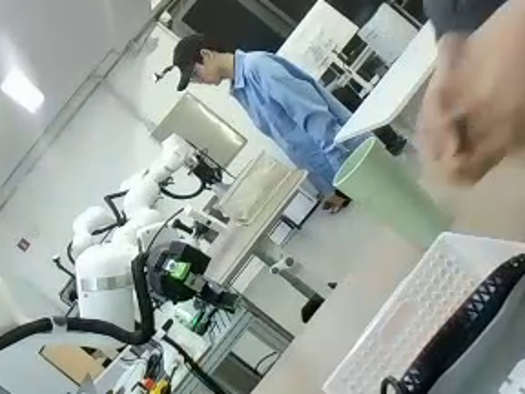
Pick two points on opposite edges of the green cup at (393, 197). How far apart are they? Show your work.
True span ≈ 7.3 cm
Edge pixels: (376, 217), (411, 178)
Span in the image = √((411 - 376)² + (217 - 178)²) = 52 px
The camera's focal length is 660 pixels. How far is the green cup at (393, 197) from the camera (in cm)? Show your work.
Depth = focal length · true span / span in the image = 660 · 7.3 / 52 = 92.7 cm
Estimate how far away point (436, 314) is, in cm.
67.6
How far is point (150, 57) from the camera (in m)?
5.500
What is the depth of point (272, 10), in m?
5.376
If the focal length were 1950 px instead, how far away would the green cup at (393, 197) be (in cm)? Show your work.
Depth = focal length · true span / span in the image = 1950 · 7.3 / 52 = 273.8 cm
